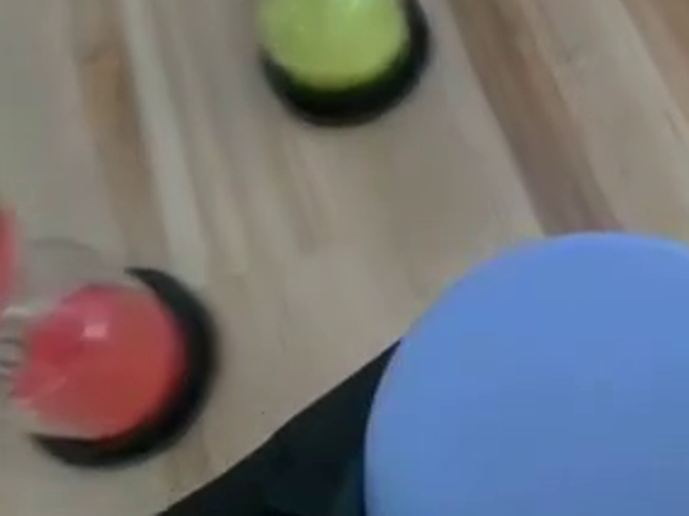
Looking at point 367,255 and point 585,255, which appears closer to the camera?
point 585,255

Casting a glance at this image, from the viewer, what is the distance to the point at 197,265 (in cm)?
20.6

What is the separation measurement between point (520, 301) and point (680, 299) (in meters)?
0.01

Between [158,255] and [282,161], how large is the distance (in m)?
0.04

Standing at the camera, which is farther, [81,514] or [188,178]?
[188,178]

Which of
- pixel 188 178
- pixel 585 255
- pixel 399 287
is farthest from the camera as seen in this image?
pixel 188 178

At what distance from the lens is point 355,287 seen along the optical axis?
19.1 cm

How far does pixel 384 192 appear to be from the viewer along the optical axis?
199 millimetres

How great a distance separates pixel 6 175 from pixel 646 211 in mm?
170

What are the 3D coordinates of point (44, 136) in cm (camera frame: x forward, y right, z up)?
(23.5, -8.0, 3.4)

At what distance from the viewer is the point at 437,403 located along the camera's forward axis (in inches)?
2.81

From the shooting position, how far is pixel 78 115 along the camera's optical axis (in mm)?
235

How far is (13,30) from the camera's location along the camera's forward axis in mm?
254

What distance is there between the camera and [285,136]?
0.21 meters

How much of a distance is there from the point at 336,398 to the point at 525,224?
0.11 metres

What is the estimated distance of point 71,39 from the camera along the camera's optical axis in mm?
246

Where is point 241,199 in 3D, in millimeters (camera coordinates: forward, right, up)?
(209, -25, 15)

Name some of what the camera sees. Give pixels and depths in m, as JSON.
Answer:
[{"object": "top cap", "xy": [607, 437], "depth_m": 0.066}]
